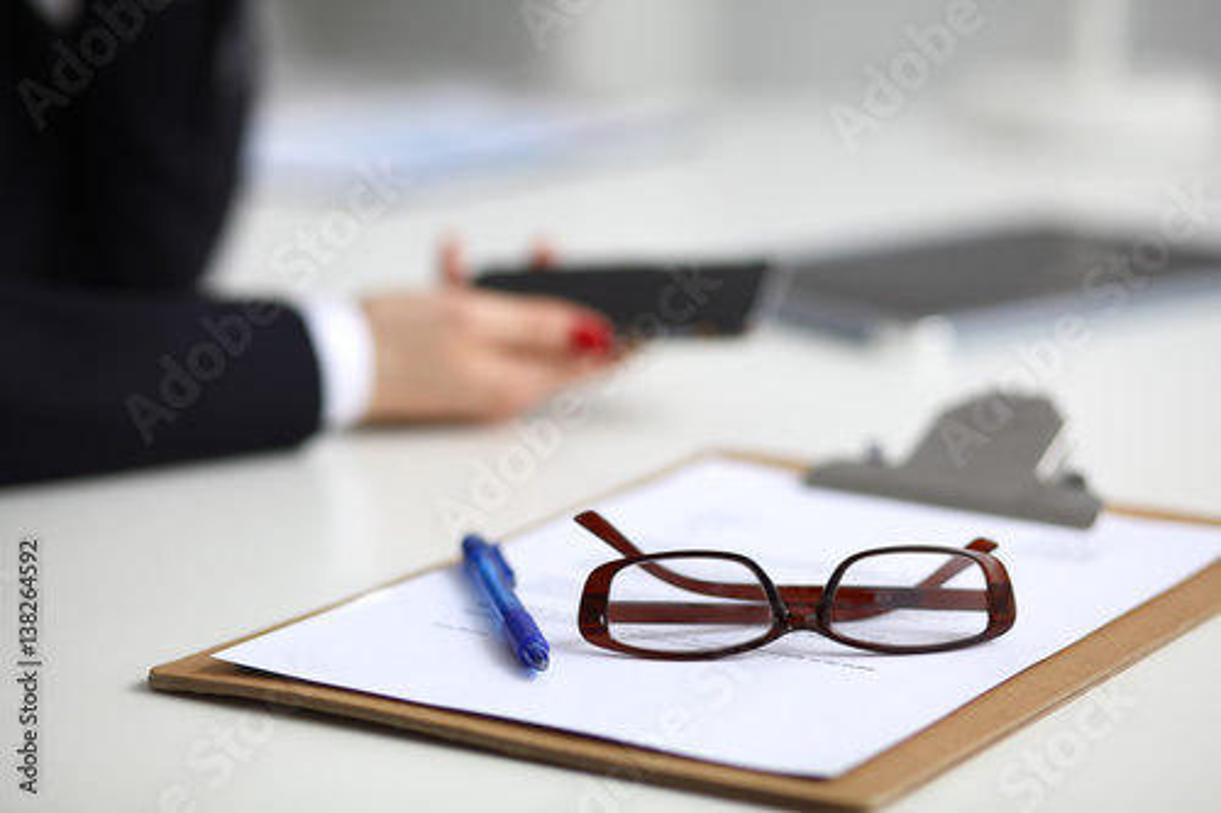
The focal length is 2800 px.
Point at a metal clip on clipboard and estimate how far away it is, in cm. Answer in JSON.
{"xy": [982, 465], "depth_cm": 106.1}
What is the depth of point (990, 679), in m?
0.896
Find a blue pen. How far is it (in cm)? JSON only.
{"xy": [504, 601], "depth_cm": 94.4}
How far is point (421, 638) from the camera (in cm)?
93.8
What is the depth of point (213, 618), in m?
0.988
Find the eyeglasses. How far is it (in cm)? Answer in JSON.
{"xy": [768, 609], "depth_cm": 93.0}
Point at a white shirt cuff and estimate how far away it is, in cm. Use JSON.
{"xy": [340, 360], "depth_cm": 121.9}
